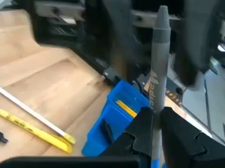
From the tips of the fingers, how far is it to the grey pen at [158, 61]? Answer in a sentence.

The grey pen at [158, 61] sits 3.3 cm from the gripper's fingertips.

